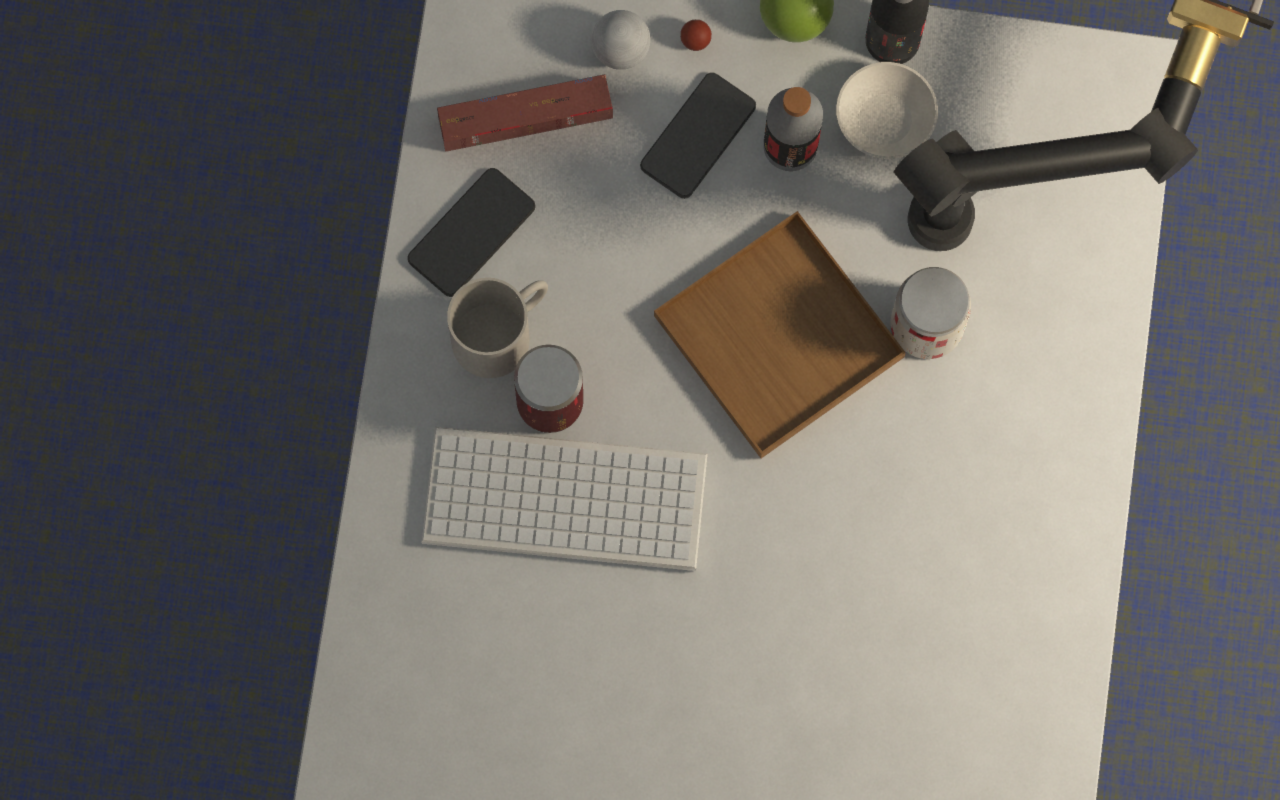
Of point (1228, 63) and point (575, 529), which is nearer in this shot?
point (575, 529)

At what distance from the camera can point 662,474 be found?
409.8cm

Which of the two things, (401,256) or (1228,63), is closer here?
(401,256)

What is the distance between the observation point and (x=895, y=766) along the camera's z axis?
4.037 meters

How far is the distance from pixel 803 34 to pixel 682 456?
0.496m

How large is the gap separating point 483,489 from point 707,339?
11.85 inches

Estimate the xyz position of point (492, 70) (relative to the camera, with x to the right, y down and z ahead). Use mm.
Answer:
(-167, -372, 4223)

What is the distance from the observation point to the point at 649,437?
162.30 inches

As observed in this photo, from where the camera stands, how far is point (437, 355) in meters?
4.143

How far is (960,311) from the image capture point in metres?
4.053

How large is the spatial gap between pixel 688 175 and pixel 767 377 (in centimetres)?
24.7

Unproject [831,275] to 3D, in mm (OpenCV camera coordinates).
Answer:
(213, -139, 4165)

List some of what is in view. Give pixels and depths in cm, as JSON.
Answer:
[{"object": "ball", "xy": [620, 39], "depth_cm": 416.4}, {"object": "keyboard", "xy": [564, 498], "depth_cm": 408.8}]

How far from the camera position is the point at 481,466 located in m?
4.096

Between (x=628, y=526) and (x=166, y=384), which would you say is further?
(x=166, y=384)

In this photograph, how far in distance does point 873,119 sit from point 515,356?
49.5 centimetres

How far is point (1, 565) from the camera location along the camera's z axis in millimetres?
4739

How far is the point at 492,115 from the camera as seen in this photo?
4171mm
